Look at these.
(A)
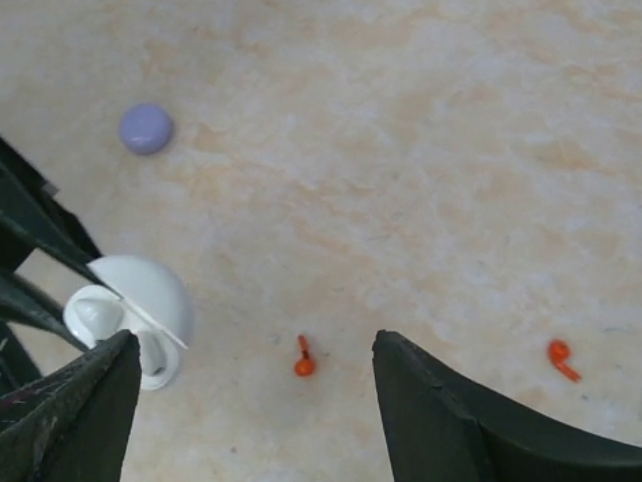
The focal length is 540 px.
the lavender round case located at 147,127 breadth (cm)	4.9
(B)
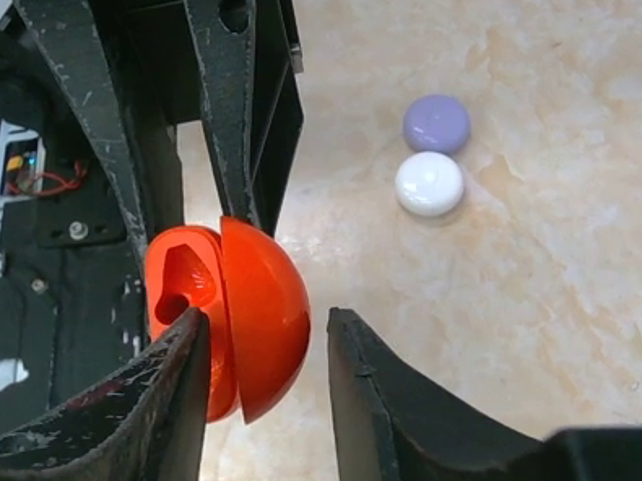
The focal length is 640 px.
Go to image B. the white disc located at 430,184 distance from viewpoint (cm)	44.9
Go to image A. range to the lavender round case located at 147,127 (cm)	49.0
